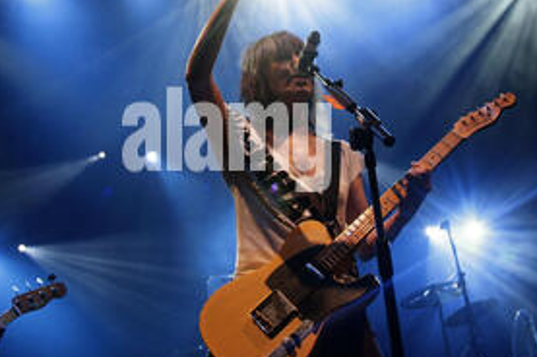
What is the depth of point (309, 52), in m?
2.147
